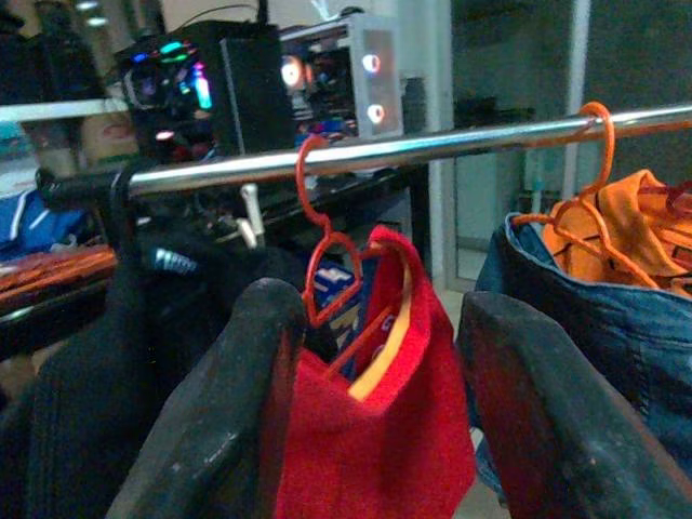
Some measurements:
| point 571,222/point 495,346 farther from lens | Point 571,222. |
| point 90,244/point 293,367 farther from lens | Point 90,244. |
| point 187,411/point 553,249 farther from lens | Point 553,249. |
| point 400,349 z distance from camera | 15.0 inches. |
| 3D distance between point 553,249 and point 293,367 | 17.2 inches. |
